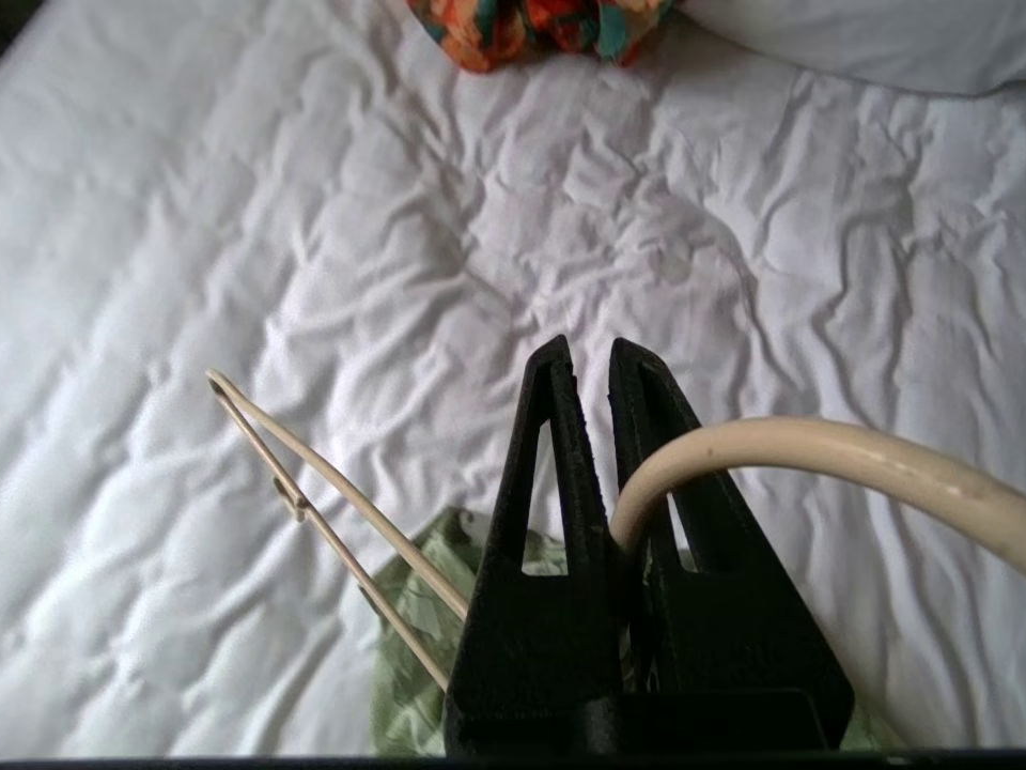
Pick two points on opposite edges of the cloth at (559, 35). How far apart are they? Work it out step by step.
True size ≈ 20.0 cm
Endpoints: (431, 35), (647, 35)
Size in the image = 647 − 431 = 216 px
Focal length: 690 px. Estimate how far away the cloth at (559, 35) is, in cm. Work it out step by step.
Depth = focal length × true size / size in the image = 690 × 20.0 / 216 = 63.9 cm
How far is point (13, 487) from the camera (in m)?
0.478
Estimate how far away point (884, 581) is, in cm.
48.7
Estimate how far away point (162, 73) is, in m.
0.607
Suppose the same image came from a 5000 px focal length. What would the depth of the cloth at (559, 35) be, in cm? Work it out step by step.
Depth = focal length × true size / size in the image = 5000 × 20.0 / 216 = 463.0 cm
